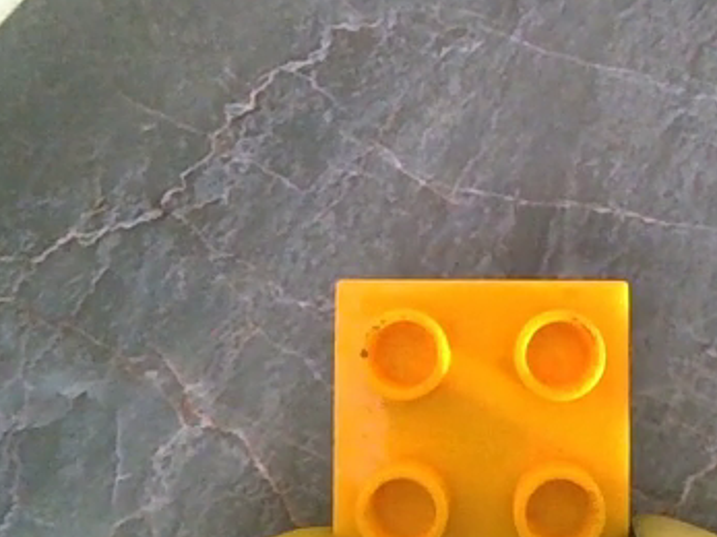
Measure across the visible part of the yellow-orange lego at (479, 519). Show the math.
Actual size ≈ 3.1 cm
Endpoints: (333, 519), (629, 519)
Apparent size = 629 - 333 = 296 px
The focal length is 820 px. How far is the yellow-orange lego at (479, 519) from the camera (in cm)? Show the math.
Distance from the camera = focal length × actual size / apparent size = 820 × 3.1 / 296 = 8.6 cm
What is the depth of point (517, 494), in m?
0.082
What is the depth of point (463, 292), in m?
0.086
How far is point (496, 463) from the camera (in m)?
0.084
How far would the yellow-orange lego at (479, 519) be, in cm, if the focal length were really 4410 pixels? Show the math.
Distance from the camera = focal length × actual size / apparent size = 4410 × 3.1 / 296 = 46.2 cm
